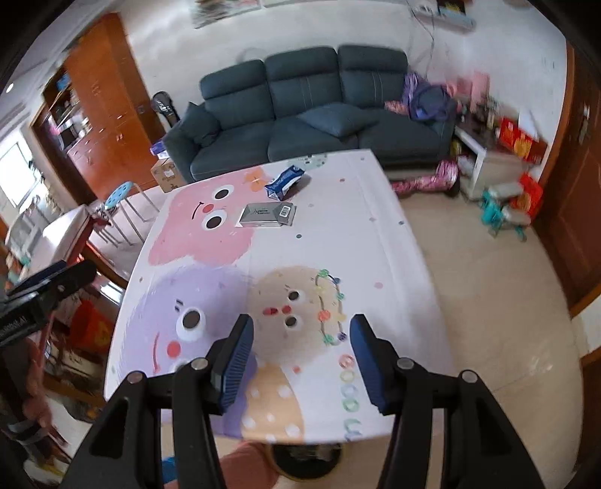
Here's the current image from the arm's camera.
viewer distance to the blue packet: 1.6 feet
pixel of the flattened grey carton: column 268, row 214
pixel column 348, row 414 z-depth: 0.8 feet
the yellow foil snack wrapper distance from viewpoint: no yellow foil snack wrapper in this image
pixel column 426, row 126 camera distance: 3.9 feet
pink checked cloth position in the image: not in this picture
